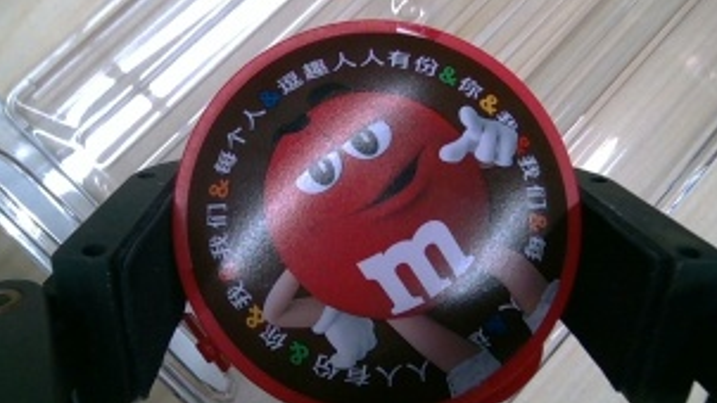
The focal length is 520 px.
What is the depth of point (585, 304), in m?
0.09
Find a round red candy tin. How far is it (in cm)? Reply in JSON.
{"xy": [378, 214], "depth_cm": 8.3}
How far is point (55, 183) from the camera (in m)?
0.17
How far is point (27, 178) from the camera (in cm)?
17.2
